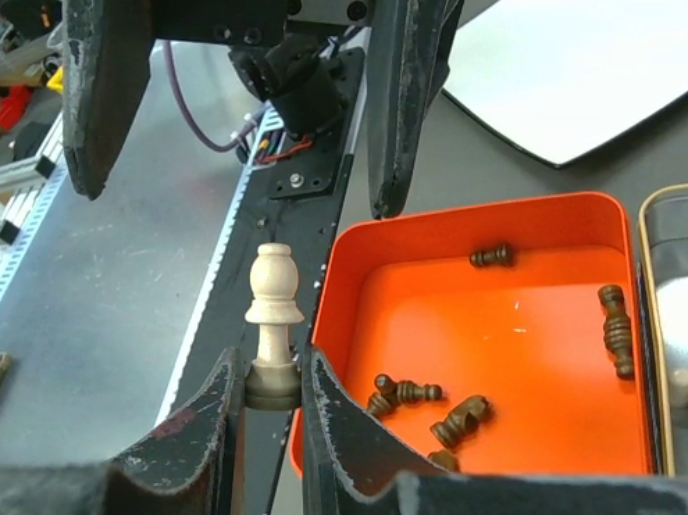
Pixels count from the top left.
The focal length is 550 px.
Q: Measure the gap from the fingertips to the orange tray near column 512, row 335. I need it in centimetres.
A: About 25.0 cm straight-line.
